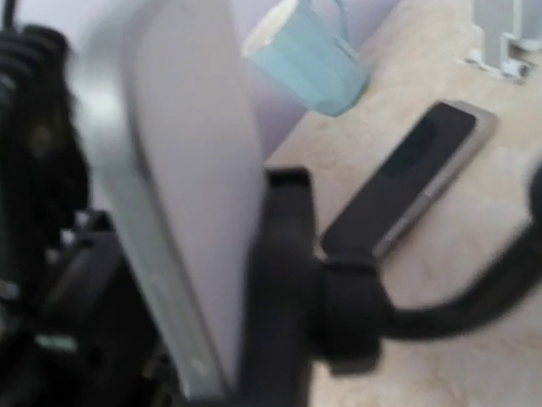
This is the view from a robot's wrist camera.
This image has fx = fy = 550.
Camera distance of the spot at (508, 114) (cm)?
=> 35.3 cm
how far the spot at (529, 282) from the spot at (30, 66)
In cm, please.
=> 10.2 cm
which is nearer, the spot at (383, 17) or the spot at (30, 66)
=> The spot at (30, 66)
